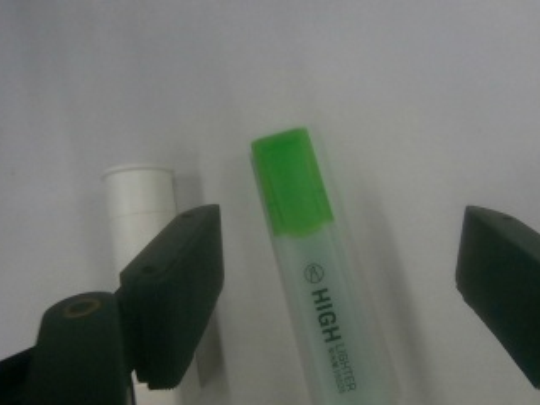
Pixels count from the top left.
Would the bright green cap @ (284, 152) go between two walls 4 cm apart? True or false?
True.

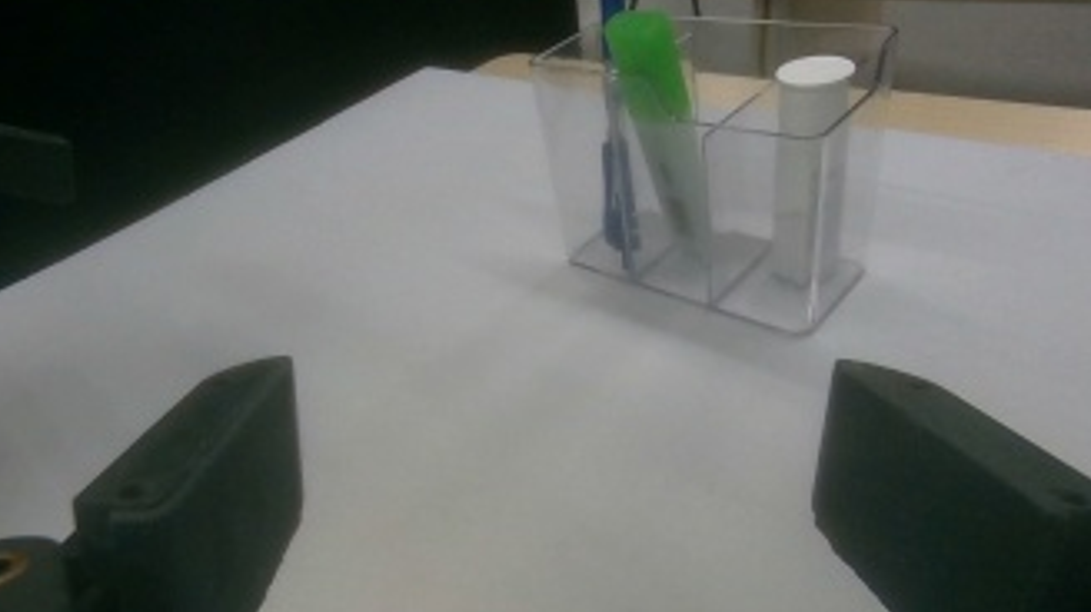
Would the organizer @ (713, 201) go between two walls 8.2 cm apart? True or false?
False.

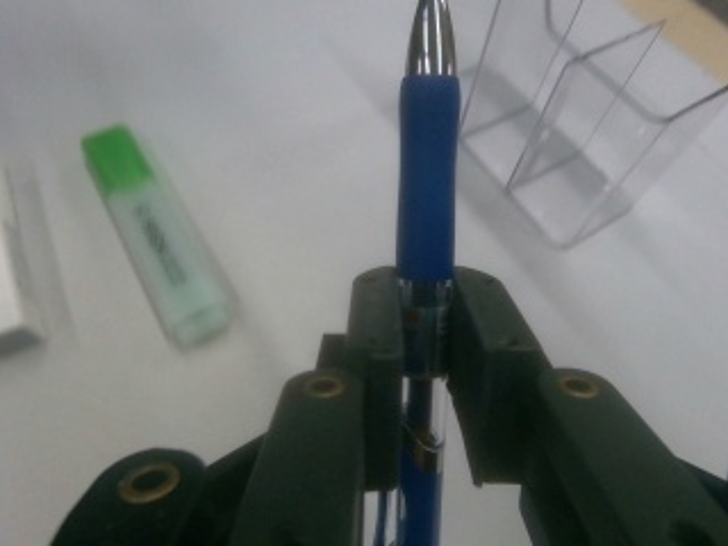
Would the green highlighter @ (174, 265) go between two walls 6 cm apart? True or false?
True.

